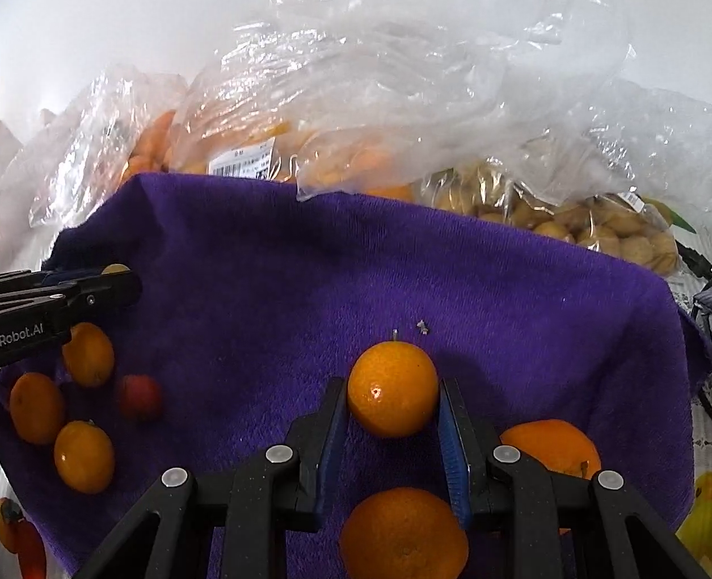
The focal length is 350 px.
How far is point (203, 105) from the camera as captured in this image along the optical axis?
0.19 meters

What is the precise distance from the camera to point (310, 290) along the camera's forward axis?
6.61 inches

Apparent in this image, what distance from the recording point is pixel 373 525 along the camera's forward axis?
84 mm

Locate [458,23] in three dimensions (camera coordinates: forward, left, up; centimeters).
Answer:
(13.9, -4.9, 14.1)

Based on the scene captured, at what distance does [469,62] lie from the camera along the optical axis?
0.490ft

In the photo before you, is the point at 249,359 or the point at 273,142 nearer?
the point at 249,359

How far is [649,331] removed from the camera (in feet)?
0.35

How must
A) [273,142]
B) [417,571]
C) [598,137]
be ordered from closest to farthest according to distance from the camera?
[417,571] < [598,137] < [273,142]

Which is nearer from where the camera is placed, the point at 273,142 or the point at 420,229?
the point at 420,229

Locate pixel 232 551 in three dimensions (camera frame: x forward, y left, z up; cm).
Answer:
(4.7, 2.4, -4.6)

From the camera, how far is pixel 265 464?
2.90 inches

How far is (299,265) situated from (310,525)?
0.428ft

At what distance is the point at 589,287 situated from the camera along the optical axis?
12.3 cm

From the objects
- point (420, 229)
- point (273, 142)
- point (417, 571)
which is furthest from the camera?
point (273, 142)

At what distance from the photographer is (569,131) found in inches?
4.73

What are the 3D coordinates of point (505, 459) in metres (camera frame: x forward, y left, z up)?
(0.070, -0.034, -0.040)

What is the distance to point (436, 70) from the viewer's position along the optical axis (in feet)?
0.52

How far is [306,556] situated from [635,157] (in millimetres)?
193

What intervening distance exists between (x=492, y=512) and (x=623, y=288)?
112 mm

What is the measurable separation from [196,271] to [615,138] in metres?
0.22

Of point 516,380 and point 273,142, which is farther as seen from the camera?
point 273,142

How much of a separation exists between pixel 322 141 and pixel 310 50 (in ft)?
0.24

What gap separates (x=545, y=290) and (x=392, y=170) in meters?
0.09
